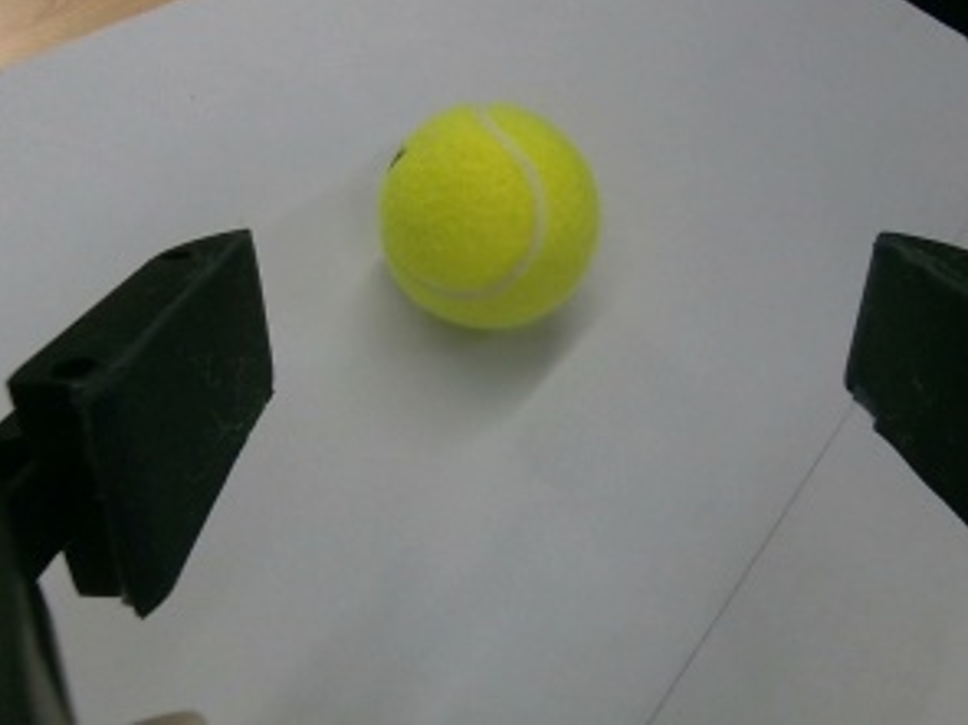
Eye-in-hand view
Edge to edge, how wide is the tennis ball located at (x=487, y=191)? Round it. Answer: 6 cm
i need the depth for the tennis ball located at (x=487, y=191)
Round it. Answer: 19 cm
